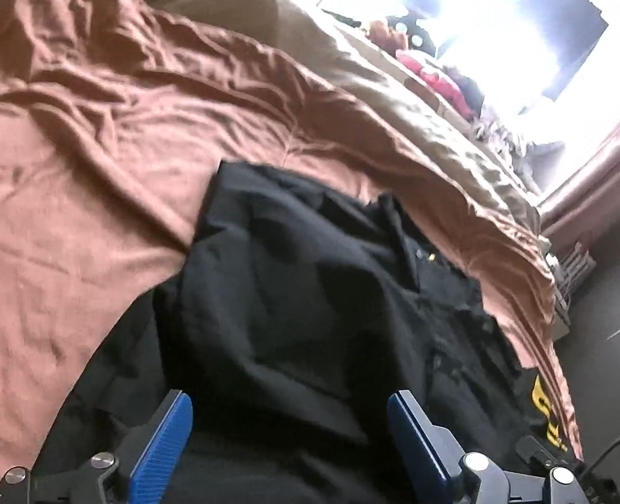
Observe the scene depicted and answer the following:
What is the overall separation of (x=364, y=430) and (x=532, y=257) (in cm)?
77.8

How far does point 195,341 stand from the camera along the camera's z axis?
179mm

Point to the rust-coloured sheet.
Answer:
(18, 161)

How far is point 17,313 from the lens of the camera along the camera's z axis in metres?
0.137

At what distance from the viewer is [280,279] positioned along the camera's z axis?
251 millimetres

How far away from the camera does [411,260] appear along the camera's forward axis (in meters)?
0.414

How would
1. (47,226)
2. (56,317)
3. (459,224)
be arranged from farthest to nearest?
(459,224)
(47,226)
(56,317)

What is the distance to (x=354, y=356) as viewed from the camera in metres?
0.233

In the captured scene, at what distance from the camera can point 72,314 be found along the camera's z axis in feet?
0.530

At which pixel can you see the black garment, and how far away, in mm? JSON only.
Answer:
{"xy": [311, 321], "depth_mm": 237}

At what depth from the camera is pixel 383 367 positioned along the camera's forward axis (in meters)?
0.229

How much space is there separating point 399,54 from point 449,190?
3.646ft

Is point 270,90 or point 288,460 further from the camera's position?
point 270,90

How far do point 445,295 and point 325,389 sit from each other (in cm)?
29.0

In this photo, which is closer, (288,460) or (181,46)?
(288,460)

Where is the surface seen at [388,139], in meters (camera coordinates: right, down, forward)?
(0.149, -0.216, 0.590)

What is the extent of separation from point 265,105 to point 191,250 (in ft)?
1.233

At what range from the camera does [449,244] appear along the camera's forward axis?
61.5 centimetres

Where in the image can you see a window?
(524, 28)

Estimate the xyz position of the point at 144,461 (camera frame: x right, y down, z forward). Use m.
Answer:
(-0.042, 0.051, 0.063)
